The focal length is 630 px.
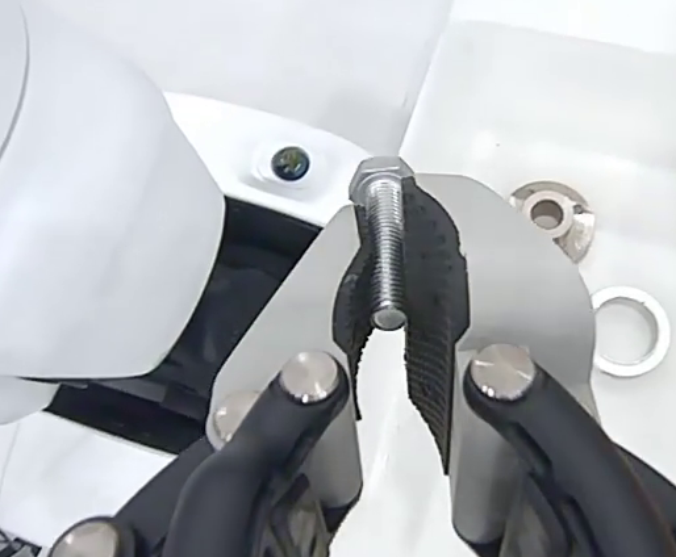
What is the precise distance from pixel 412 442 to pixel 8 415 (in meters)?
0.255

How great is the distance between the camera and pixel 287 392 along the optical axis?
8.9 centimetres

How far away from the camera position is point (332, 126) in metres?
1.255

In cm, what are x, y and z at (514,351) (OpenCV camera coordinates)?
(2.4, 1.1, 8.8)

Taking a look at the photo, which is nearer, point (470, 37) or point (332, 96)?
point (470, 37)

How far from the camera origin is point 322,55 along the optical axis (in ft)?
4.308

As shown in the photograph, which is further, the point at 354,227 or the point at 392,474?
the point at 392,474

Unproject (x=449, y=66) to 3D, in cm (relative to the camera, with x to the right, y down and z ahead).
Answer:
(5.1, -10.4, 30.0)

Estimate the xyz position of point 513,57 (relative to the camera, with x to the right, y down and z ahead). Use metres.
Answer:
(0.088, -0.115, 0.313)

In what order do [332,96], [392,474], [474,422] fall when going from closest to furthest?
[474,422] → [392,474] → [332,96]

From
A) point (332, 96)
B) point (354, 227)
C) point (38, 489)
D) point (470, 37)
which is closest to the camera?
point (354, 227)

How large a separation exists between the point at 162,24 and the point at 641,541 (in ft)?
5.141

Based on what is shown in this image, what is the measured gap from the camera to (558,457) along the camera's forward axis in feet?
0.250

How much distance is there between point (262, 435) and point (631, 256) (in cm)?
31.0

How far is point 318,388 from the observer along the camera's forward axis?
3.48 inches

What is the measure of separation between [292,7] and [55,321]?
3.908 ft

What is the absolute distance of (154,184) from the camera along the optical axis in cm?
37.8

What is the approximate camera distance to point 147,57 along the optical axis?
143.1 centimetres

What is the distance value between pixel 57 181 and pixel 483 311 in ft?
0.910

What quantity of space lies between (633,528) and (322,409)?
0.041 meters

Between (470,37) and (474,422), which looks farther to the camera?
(470,37)

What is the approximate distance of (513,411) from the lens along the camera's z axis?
82 mm

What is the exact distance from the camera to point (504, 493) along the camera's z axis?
0.288ft
